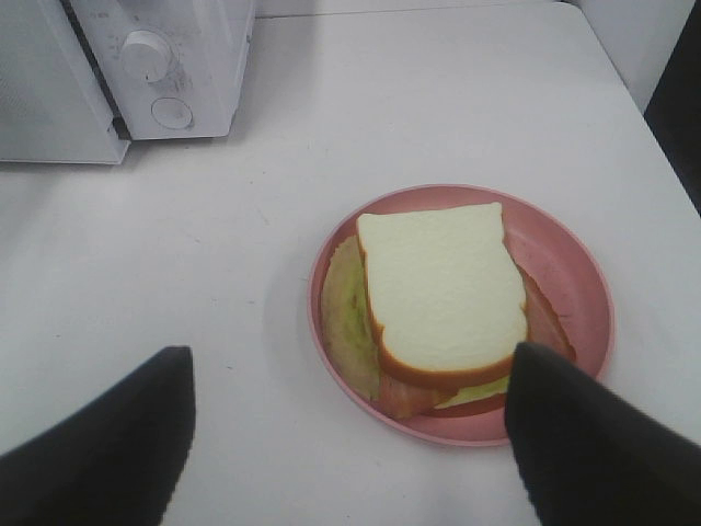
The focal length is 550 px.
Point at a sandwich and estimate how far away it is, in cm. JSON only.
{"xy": [429, 306], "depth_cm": 35.1}
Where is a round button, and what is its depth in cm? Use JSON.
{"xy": [147, 55], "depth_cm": 43.4}
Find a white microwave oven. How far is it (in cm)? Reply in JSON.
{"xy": [101, 76], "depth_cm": 47.7}
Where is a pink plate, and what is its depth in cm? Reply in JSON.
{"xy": [541, 246], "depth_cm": 42.6}
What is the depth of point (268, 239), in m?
0.462
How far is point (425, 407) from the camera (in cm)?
33.8
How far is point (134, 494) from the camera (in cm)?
9.0
